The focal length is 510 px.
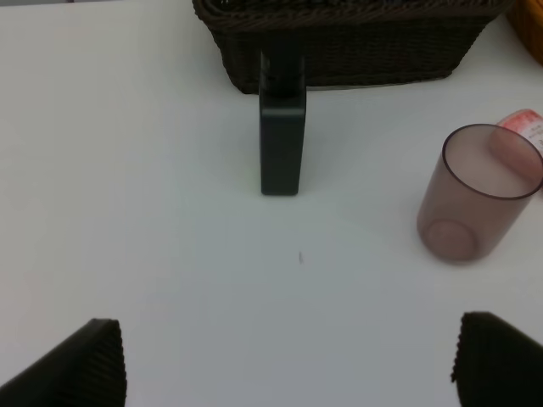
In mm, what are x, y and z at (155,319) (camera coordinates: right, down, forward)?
(-88, 82, 379)

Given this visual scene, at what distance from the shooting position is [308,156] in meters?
0.48

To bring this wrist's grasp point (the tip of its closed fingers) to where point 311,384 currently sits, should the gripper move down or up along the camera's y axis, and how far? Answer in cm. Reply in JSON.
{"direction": "down", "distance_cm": 9.1}

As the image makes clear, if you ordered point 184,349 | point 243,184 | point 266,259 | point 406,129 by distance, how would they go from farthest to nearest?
point 406,129, point 243,184, point 266,259, point 184,349

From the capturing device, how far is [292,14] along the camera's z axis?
1.442 ft

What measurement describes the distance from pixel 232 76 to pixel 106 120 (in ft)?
0.42

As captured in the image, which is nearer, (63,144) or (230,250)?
(230,250)

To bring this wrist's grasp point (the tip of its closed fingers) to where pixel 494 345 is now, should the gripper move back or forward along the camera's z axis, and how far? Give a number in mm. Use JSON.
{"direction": "back", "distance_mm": 21}

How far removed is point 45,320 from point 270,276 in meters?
0.17

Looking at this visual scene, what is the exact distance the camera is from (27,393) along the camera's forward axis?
3.44 inches

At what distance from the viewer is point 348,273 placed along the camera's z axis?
0.41 metres

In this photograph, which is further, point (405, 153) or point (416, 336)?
point (405, 153)

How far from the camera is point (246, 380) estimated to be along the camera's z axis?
0.35 meters

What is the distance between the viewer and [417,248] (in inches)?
16.60

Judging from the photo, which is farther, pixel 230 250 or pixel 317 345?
pixel 230 250

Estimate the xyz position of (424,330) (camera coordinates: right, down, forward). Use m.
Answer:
(0.109, 0.090, 0.379)

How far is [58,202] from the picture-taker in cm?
43.9

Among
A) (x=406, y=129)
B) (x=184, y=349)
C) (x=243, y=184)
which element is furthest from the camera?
(x=406, y=129)

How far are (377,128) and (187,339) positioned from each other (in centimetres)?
27.0

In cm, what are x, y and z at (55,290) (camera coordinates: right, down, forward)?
(-16.6, 6.3, 39.1)

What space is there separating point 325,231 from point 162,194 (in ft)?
0.47

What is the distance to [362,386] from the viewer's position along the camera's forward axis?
0.35 metres

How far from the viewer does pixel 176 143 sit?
482 millimetres

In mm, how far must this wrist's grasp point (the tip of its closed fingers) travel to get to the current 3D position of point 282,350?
254

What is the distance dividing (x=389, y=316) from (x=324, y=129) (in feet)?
0.65

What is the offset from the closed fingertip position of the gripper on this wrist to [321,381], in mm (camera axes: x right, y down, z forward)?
(27, 89, 231)

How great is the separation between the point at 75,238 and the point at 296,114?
20.6 cm
